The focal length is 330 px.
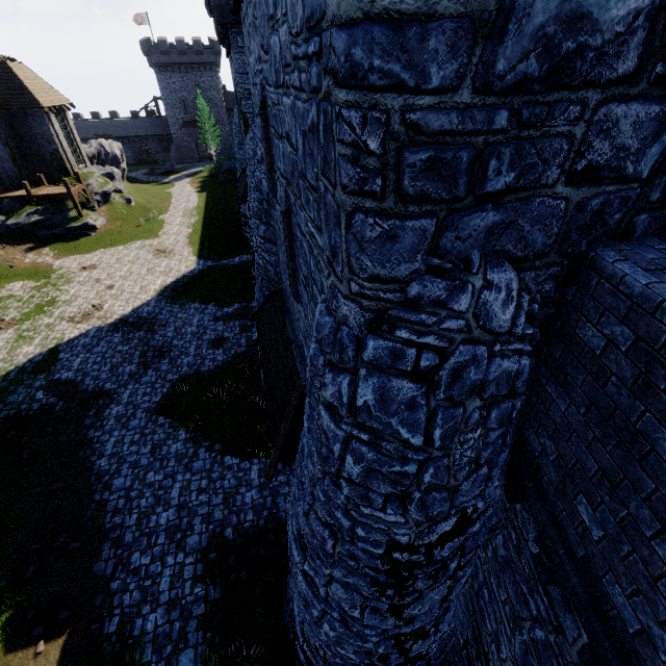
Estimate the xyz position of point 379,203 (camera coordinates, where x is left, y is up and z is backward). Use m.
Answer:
(-0.33, 0.92, -2.36)

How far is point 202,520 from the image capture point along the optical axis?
1112cm

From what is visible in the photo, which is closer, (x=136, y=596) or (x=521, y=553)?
(x=521, y=553)

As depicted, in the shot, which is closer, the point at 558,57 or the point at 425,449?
the point at 558,57

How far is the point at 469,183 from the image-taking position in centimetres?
235

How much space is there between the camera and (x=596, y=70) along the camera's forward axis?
6.96ft

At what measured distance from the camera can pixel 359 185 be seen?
2.37 metres

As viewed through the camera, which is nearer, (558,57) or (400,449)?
(558,57)

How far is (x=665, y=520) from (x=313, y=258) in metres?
3.89

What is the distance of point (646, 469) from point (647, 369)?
2.37ft

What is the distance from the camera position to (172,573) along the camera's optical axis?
32.6 ft

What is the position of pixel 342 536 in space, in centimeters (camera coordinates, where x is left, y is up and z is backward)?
(-13, -268, -438)

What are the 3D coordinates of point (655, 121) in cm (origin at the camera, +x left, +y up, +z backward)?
(-236, 155, -244)

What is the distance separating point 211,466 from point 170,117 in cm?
6582

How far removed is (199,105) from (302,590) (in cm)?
6361

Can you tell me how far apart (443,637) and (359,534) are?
510cm

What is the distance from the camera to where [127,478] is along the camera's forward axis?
12.3 metres

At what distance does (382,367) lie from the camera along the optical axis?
117 inches

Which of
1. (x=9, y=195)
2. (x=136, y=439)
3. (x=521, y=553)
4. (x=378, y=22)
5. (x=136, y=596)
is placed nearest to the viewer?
(x=378, y=22)

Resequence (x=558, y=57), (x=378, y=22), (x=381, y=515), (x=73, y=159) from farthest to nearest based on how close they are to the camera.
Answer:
(x=73, y=159)
(x=381, y=515)
(x=558, y=57)
(x=378, y=22)

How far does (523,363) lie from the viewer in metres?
3.23

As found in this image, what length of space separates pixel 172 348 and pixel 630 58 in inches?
776

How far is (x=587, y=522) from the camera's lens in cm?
299
